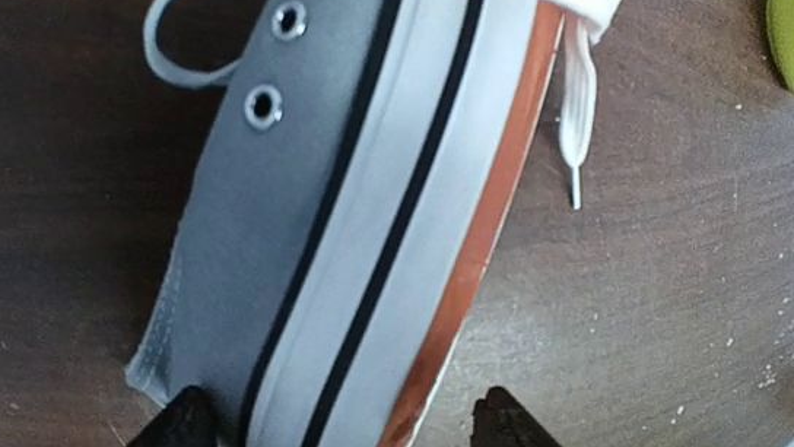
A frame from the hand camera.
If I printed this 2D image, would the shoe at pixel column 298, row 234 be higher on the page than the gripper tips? Yes.
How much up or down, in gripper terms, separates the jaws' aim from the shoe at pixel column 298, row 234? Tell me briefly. Just 4.5 cm up.
